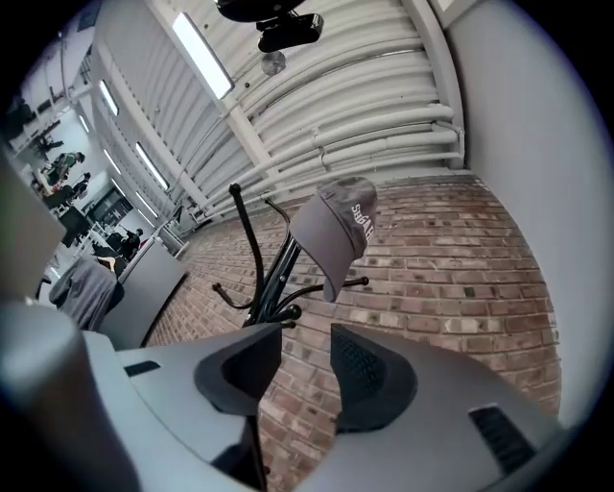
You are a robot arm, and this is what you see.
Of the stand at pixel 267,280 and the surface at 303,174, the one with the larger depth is the surface at 303,174.
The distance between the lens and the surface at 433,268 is 47.8 cm.
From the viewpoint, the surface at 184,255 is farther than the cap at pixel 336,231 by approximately 207.5 cm.
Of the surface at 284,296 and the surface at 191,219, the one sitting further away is the surface at 191,219.
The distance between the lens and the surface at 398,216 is 74.7 cm.
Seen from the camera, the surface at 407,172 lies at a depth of 98.3 cm.
